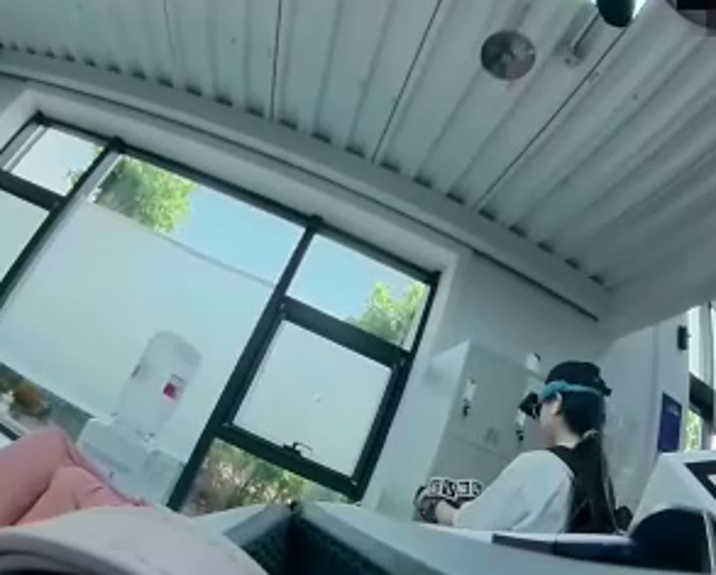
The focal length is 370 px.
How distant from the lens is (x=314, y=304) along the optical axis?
2.588 meters

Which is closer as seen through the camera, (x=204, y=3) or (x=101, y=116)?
(x=204, y=3)

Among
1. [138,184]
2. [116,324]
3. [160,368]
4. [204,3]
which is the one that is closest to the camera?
[160,368]

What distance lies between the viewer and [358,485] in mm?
2146

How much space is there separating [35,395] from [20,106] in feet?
8.384

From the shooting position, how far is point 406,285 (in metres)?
2.859

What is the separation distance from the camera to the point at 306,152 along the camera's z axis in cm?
251.2

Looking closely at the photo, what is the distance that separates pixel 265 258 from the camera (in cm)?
263.2

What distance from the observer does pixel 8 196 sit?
2199 millimetres

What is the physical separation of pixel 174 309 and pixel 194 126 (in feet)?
4.480

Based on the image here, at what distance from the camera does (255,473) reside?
80.54 inches

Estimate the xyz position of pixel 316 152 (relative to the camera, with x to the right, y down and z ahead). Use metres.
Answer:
(-0.273, -0.947, 2.533)

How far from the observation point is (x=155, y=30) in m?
2.036

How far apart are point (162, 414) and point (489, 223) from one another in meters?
2.475

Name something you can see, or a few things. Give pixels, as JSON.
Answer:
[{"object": "pale pinkish-grey webbing strap", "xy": [172, 571]}]

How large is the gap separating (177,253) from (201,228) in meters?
0.268

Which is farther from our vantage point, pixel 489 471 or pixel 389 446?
pixel 389 446

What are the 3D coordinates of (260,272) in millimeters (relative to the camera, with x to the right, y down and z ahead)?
(-693, -112, 2580)
